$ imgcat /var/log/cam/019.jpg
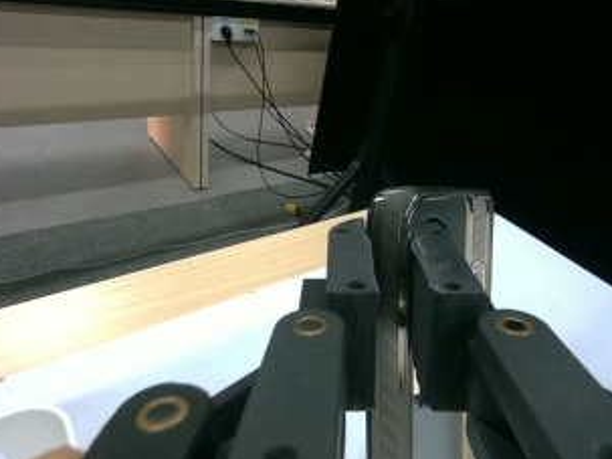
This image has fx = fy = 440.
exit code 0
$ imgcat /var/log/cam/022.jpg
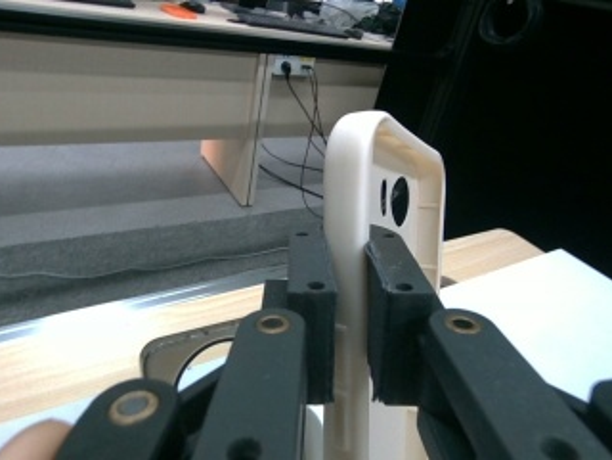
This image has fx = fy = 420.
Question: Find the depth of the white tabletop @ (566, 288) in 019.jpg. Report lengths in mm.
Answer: Estimated at 499mm.

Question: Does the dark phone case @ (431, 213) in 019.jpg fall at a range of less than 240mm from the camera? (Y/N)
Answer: Y.

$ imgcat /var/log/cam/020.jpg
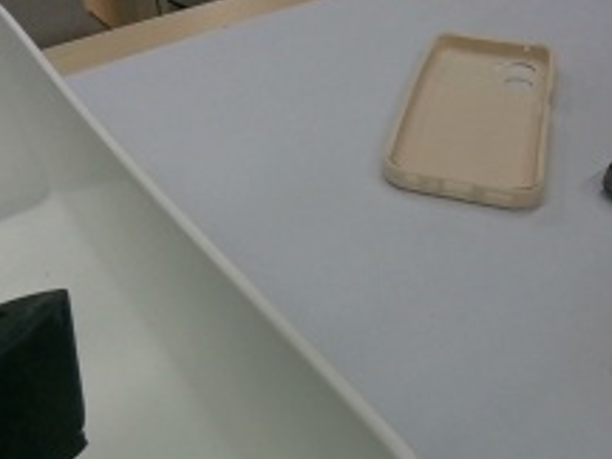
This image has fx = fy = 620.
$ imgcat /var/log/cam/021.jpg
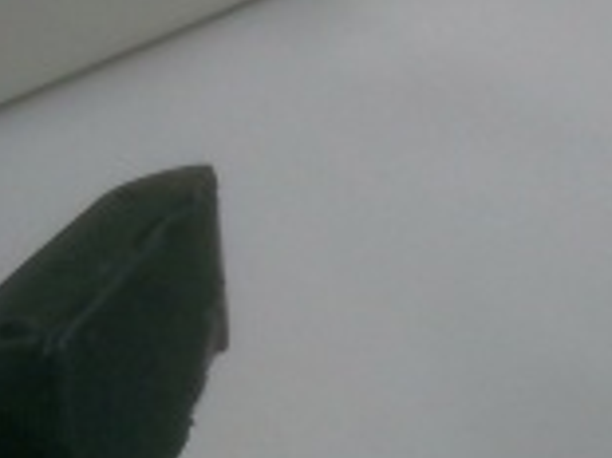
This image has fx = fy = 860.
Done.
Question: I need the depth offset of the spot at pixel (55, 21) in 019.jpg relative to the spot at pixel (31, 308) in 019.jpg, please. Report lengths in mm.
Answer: Just about 895mm.

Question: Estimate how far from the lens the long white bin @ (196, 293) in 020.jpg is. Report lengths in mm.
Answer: Roughly 167mm from the viewpoint.

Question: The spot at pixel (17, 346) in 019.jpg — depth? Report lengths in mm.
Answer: 384mm.

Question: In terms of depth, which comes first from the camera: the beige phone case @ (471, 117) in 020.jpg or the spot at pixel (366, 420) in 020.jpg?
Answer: Going with the spot at pixel (366, 420) in 020.jpg.

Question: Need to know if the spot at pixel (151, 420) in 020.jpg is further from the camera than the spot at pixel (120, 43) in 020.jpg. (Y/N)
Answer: N.

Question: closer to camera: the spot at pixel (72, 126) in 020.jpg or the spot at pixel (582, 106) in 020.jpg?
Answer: The spot at pixel (72, 126) in 020.jpg.

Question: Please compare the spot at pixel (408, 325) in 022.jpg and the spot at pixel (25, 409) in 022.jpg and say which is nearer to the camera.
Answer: Closer: the spot at pixel (408, 325) in 022.jpg

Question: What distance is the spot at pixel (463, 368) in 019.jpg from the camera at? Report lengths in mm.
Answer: The spot at pixel (463, 368) in 019.jpg sits about 76mm away.

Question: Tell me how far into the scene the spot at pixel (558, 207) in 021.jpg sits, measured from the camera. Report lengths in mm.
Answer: 283mm.

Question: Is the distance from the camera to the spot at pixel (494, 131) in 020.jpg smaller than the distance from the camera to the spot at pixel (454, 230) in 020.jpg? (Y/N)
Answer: N.

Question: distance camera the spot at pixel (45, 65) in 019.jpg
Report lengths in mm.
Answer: Looks like 1371mm.

